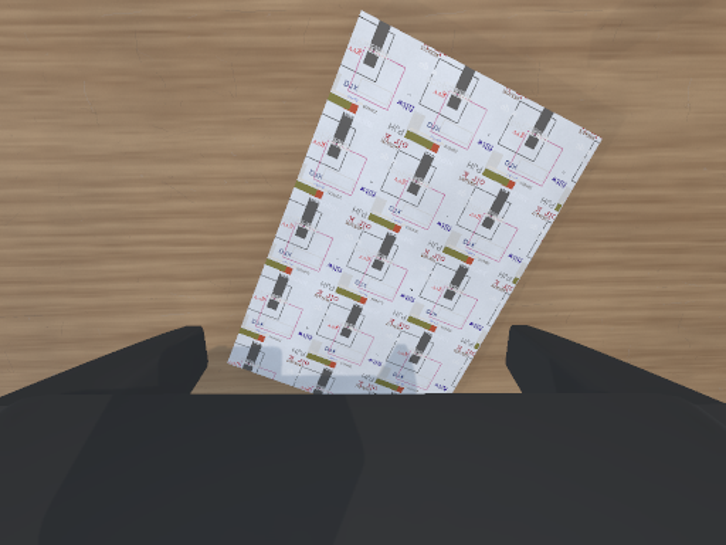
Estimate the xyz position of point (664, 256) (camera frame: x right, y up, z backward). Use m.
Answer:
(0.204, 0.011, -0.246)

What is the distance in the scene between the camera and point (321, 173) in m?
0.21

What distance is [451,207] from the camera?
22.0cm

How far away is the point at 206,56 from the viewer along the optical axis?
7.99 inches

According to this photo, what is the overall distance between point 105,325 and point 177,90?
162 millimetres

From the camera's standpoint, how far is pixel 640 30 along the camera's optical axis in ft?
0.68

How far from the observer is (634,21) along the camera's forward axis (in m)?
0.20

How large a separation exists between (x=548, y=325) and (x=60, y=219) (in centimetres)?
33.0

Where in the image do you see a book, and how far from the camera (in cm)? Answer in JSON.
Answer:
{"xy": [406, 222], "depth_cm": 22.1}

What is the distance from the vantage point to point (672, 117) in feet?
0.72

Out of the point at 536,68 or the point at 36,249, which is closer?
the point at 536,68

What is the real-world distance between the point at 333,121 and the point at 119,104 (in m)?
0.12

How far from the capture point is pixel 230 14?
19.8cm

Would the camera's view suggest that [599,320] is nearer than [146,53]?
No

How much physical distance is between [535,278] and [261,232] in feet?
0.61

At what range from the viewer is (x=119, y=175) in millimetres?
220

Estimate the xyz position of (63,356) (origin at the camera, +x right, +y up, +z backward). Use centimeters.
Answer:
(-21.0, -5.9, -25.4)

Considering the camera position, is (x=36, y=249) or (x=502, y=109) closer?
(x=502, y=109)
